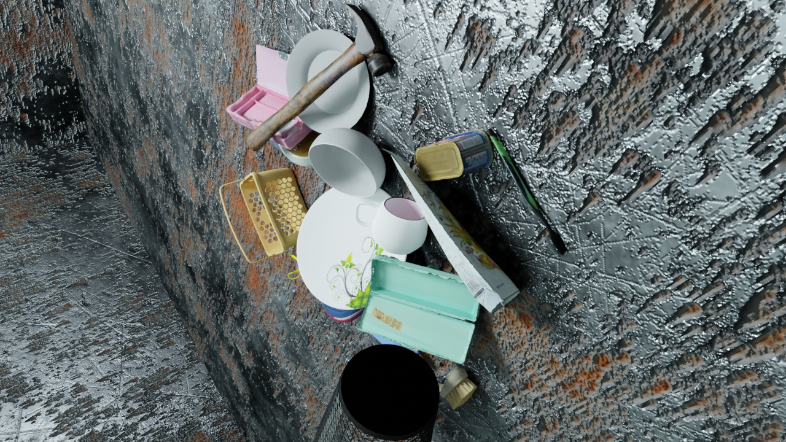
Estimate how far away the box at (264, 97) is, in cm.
110.1
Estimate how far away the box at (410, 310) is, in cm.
90.2
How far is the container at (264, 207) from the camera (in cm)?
125.4
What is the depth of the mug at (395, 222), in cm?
91.5
